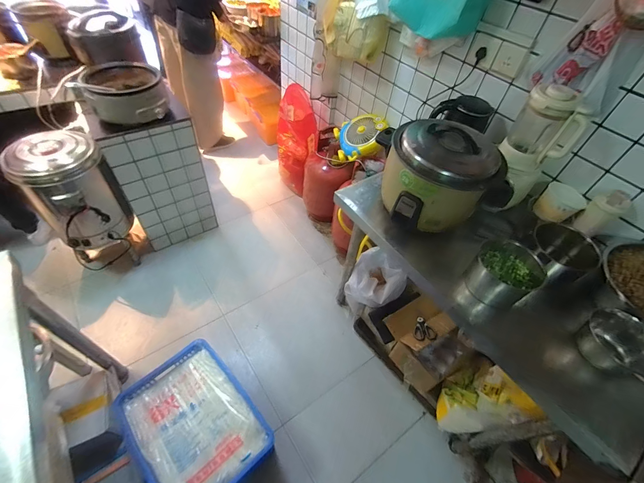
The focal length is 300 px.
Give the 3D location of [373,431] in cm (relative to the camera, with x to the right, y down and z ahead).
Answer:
(21.8, 81.1, 129.7)

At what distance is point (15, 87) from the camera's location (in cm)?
143.9

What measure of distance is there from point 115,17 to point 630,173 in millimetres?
2043

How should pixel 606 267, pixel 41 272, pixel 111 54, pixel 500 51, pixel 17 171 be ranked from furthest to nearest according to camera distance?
pixel 41 272 → pixel 111 54 → pixel 17 171 → pixel 500 51 → pixel 606 267

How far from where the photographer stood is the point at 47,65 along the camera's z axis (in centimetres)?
154.7

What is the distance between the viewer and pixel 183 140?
1.461 meters

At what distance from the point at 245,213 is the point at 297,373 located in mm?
1095

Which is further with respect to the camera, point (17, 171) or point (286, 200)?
point (286, 200)

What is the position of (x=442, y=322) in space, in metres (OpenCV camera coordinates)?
(0.482, 0.323, 1.214)

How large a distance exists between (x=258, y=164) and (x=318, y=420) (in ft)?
5.685

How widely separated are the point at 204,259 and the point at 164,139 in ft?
2.267

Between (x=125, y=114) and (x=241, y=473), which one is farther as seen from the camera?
(x=125, y=114)

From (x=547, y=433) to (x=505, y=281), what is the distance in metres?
0.423

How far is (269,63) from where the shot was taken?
7.480 ft

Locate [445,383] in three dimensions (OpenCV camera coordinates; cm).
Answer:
(48.5, 55.7, 118.9)

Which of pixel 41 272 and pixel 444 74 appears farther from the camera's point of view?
pixel 41 272

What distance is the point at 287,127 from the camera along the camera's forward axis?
186.7 cm

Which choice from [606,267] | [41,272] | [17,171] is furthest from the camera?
[41,272]

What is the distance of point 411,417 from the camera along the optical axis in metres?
1.348

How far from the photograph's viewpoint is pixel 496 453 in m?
1.275

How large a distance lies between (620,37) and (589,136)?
0.832ft

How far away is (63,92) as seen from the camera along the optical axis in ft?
4.843

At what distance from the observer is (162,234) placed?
1.733 meters
